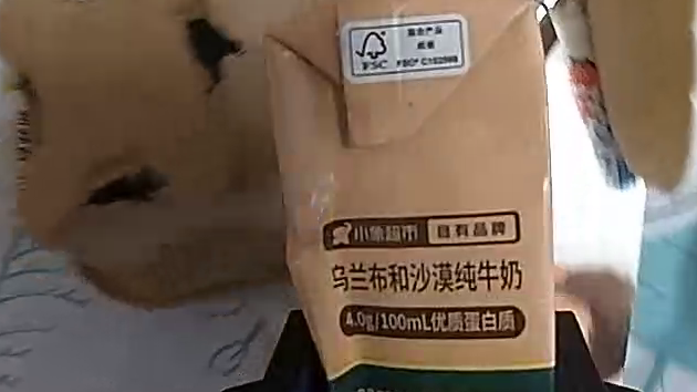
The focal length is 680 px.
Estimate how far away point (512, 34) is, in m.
0.09
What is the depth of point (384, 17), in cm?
8.7
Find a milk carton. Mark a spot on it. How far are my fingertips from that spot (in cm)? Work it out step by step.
Where the fingertips would meet: pixel (421, 337), depth ≈ 13.1 cm
Milk carton: pixel (425, 298), depth ≈ 9.4 cm
Forward = object depth - fingertip depth = 9.4 - 13.1 = -3.7 cm
Right of the fingertips ≈ 0.1 cm
Down from the fingertips ≈ -1.6 cm
Distance = √(forward² + right² + down²) = √((-3.7)² + 0.1² + (-1.6)²) = 4.0 cm
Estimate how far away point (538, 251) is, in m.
0.09
